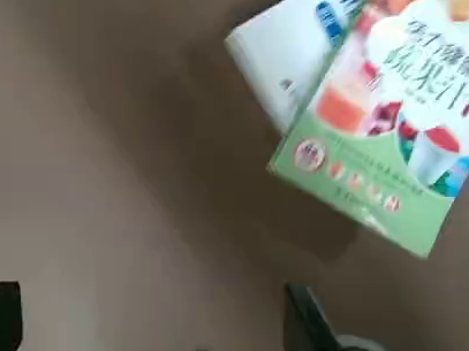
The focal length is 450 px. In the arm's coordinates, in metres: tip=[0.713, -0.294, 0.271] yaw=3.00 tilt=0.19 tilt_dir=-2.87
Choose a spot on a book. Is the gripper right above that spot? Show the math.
Book: at (437, 55)
Going straight down, the gripper lands at: (126, 182)
Gap right in the image ≈ 0.289 m
Gap up in the image ≈ 0.118 m
Image right, in the arm's axes = (cos(yaw), sin(yaw)) = (cos(3.00), sin(3.00)) = (-0.990, 0.141)
Image up, in the arm's axes = (-sin(yaw), cos(yaw)) = (-0.141, -0.990)
Move = gap right × image right + gap up × image up = 0.289 × (-0.990, 0.141) + 0.118 × (-0.141, -0.990) = (-0.303, -0.076) m
Goal = tip + move = (0.713, -0.294) + (-0.303, -0.076) = (0.410, -0.370) m
Distance to move = √((-0.303)² + (-0.076)²) = 0.312 m
Lined up (within 0.02 m)? 0.312 ≥ 0.02, so no
